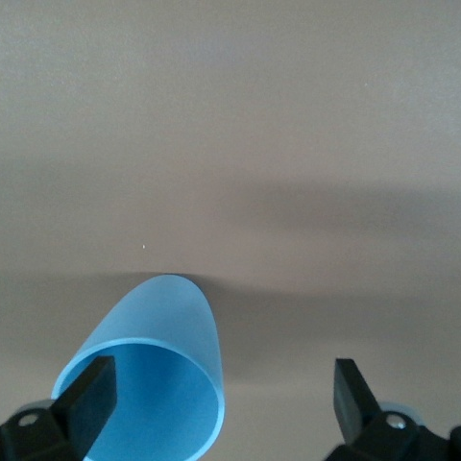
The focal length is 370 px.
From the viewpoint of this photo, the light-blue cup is 17 cm away.
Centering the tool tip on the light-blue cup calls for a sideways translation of 3 cm left.
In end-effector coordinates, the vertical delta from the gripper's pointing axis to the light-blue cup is 1 cm up.
